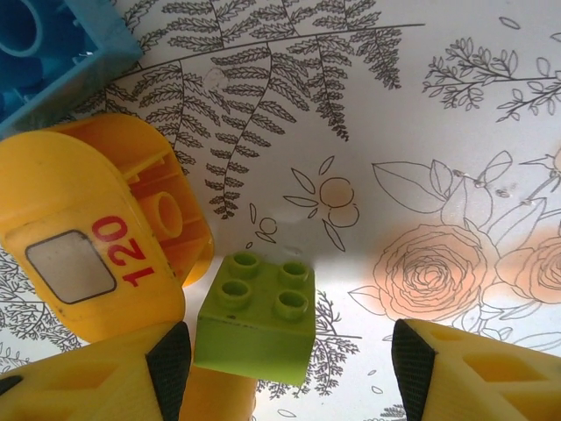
Estimate the distance between the fingertips and the lime green lego. In m, please. No need to be exact. Tell me briefly. Answer: Close to 0.01 m.
